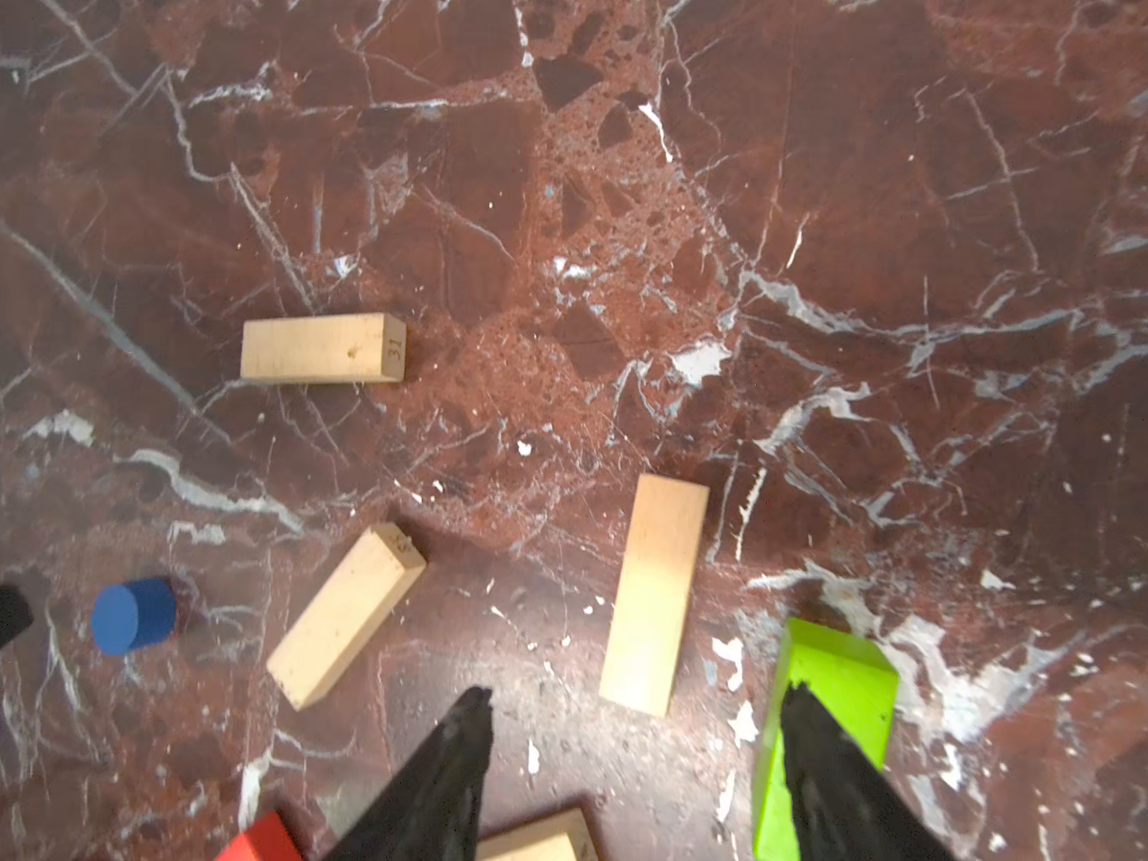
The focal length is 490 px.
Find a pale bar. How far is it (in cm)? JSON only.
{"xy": [656, 593], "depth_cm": 16.9}
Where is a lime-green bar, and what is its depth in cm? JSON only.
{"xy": [857, 698], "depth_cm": 13.9}
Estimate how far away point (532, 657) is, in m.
0.194
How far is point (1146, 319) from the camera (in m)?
0.154
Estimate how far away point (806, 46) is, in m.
0.186
